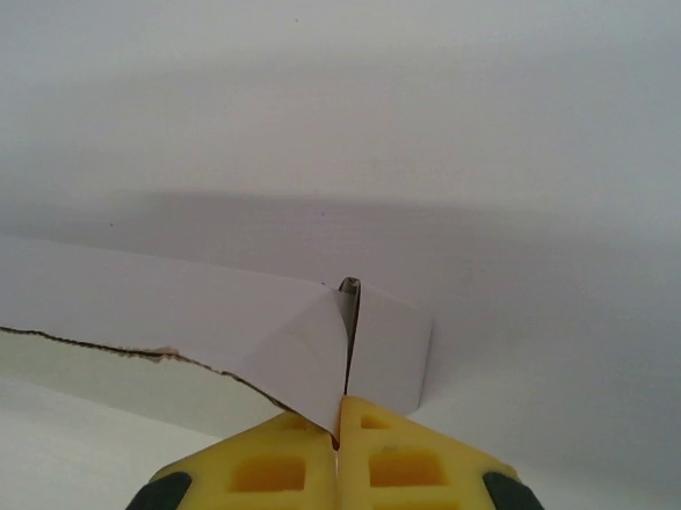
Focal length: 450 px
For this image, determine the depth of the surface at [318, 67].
Approximately 25.1 centimeters.
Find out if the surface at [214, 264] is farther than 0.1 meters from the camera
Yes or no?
yes
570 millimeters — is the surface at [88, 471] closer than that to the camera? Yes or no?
yes
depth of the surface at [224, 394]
About 20.9 centimeters from the camera.
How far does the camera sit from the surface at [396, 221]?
Roughly 20.9 centimeters from the viewpoint.
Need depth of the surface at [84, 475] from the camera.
I'd say 23.1 centimeters.
